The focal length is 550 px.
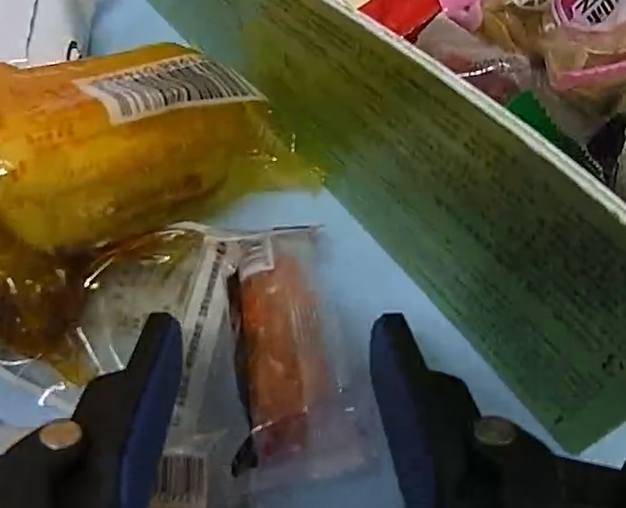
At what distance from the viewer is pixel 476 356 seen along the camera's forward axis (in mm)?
135

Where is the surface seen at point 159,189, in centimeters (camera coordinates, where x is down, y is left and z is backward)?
(-1.6, 3.9, -13.4)

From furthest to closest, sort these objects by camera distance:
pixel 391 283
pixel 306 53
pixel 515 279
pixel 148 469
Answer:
pixel 391 283, pixel 306 53, pixel 515 279, pixel 148 469

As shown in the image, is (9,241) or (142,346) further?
(9,241)

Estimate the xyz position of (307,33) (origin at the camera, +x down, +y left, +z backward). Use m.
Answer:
(-0.052, 0.001, -0.123)

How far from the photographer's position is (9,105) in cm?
11.4

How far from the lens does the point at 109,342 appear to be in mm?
134

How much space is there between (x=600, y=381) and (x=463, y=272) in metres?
0.04

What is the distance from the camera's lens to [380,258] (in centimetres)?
15.4

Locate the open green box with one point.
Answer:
(475, 199)

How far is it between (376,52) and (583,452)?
105 millimetres

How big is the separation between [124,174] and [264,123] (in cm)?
4.4

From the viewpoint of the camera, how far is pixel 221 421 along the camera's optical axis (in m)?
0.12

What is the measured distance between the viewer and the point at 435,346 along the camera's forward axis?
13.8cm

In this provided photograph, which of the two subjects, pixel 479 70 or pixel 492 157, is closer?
pixel 492 157

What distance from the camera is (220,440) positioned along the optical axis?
12.1 centimetres

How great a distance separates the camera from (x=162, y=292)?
0.457 ft

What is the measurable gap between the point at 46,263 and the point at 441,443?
104 mm
